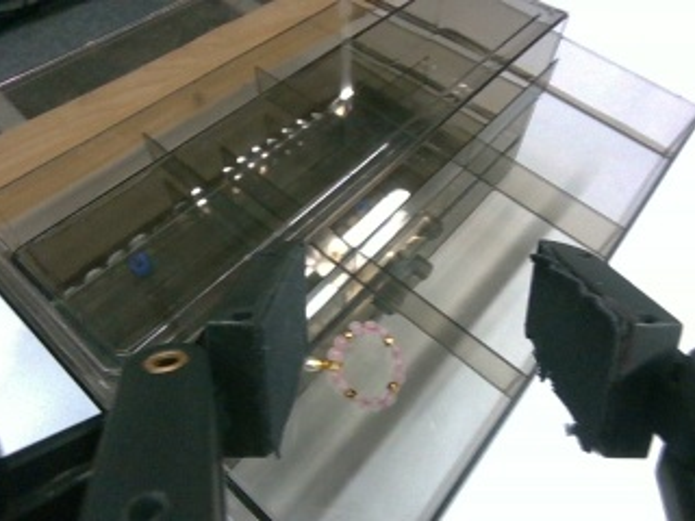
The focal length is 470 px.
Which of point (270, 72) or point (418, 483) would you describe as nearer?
point (418, 483)

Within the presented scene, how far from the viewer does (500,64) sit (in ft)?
0.604

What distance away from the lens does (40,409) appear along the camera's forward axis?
0.215 meters

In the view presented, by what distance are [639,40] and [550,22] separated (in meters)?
0.245

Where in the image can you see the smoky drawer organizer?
(274, 207)

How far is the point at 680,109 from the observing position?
0.617 feet

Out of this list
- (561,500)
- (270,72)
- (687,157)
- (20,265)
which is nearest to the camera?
(20,265)

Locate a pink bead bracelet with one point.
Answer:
[370, 365]

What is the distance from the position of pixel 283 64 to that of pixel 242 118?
42 millimetres

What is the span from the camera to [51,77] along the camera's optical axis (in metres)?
0.187

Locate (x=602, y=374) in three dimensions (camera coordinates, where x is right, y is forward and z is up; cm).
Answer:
(4.2, 7.4, -1.9)

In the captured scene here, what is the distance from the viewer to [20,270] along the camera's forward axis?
0.438 ft

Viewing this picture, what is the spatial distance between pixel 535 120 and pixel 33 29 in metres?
1.602

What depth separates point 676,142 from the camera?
0.194 meters

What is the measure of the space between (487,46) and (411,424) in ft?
0.613

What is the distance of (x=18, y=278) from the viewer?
0.132m

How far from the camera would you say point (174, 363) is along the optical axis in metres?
0.070

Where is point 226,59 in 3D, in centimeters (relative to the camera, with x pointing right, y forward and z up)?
(-6.2, 24.7, 10.4)

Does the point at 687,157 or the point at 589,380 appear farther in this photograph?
the point at 687,157
